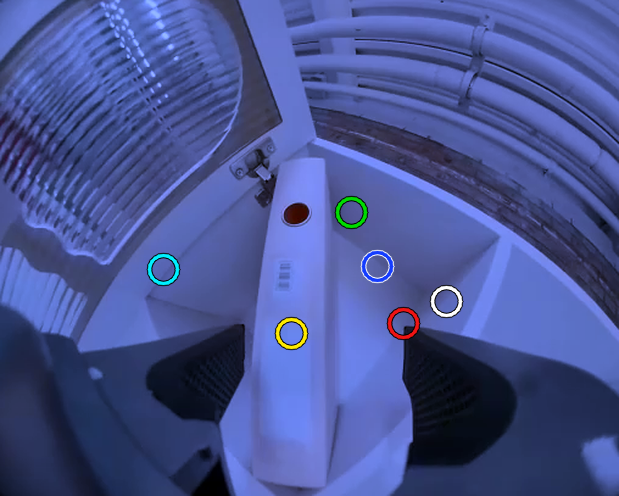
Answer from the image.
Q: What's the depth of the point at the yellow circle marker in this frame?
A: Approximately 13.3 cm.
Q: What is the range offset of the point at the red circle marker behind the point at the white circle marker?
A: Approximately 13.2 cm.
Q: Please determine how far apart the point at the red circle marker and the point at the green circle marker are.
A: Approximately 23.4 cm.
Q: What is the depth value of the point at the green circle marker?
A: Approximately 30.9 cm.
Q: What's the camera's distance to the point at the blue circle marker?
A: Approximately 37.6 cm.
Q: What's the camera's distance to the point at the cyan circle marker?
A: Approximately 19.7 cm.
